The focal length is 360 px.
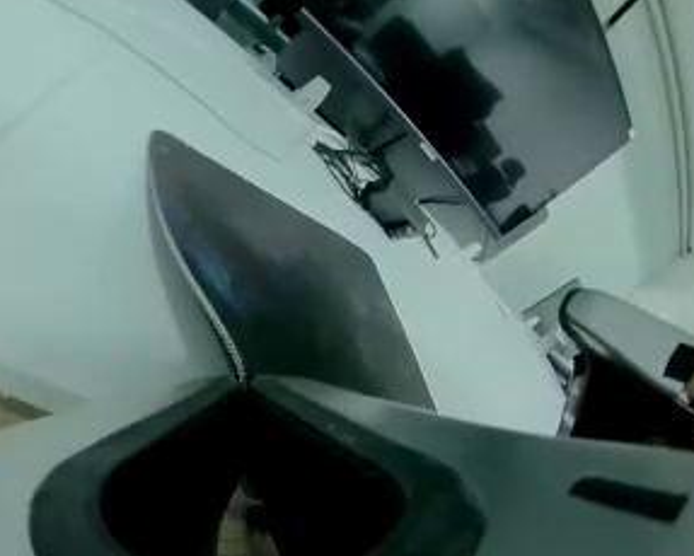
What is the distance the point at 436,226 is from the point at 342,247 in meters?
0.601

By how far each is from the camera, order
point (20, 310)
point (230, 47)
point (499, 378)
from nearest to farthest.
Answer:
1. point (20, 310)
2. point (230, 47)
3. point (499, 378)

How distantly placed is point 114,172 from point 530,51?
1.926 feet

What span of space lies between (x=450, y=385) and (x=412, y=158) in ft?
1.583

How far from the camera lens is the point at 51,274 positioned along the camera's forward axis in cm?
10.1

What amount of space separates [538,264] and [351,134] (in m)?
1.285

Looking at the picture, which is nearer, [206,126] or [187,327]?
[187,327]

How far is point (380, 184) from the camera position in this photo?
0.458 meters

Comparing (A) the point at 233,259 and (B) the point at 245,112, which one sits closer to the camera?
(A) the point at 233,259

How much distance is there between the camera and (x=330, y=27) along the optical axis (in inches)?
15.78

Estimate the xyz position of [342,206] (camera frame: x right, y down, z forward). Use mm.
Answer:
(-4, -81, 418)

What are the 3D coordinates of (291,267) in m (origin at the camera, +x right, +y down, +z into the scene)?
(-0.036, -0.007, 0.243)

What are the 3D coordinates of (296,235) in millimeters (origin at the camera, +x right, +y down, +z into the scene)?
(-37, -31, 274)

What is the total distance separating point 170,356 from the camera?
132 mm

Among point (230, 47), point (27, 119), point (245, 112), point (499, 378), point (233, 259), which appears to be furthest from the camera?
point (499, 378)

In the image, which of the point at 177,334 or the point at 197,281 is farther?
the point at 197,281

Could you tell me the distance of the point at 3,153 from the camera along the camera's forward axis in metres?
0.097

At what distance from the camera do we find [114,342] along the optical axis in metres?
0.114

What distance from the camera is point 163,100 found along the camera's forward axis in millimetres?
221

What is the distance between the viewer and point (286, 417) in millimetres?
91

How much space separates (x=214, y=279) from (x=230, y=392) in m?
0.089

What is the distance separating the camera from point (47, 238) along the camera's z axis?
104 millimetres

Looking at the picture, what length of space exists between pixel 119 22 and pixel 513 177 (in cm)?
66.7
